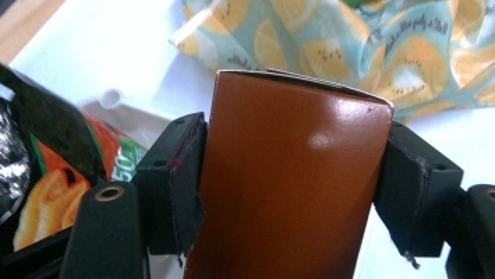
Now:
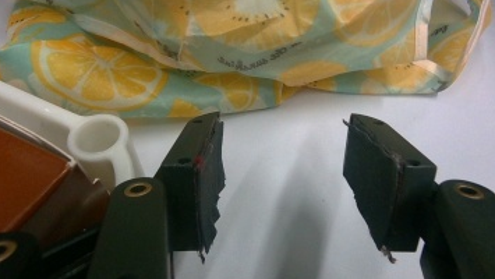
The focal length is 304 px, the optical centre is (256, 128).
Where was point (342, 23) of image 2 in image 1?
[460, 86]
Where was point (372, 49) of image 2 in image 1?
[474, 90]
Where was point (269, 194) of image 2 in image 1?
hidden
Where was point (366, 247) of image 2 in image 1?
hidden
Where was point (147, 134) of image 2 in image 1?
hidden
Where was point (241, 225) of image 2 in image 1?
hidden
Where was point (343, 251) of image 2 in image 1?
hidden
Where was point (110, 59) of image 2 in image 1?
hidden
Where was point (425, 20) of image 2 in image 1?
out of view
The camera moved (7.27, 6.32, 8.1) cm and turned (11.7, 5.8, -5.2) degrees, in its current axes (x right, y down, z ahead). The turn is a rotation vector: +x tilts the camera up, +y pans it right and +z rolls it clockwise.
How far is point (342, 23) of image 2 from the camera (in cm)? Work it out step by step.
Same point in image 1: (460, 86)
Lens distortion: small
With the camera's turn undone = (460, 86) rotated by (-11.7, -5.8, 5.2) degrees = (418, 165)
Parallax in y = 165 - 23 = 142 px
Pixels from centre = 165 - 128 = 37 px
Depth = (focal length · move down - pixels from centre · move ahead) / parallax = (304 · 6.32 - 37 · 8.1) / 142 = (1921.28 - 299.7) / 142 = 1621.58 / 142 = 11.4 cm
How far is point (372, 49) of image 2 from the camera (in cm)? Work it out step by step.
Same point in image 1: (474, 90)
Lens distortion: small
With the camera's turn undone = (474, 90) rotated by (-11.7, -5.8, 5.2) degrees = (430, 170)
Parallax in y = 170 - 49 = 121 px
Pixels from centre = 170 - 128 = 42 px
Depth = (focal length · move down - pixels from centre · move ahead) / parallax = (304 · 6.32 - 42 · 8.1) / 121 = (1921.28 - 340.2) / 121 = 1581.08 / 121 = 13.1 cm
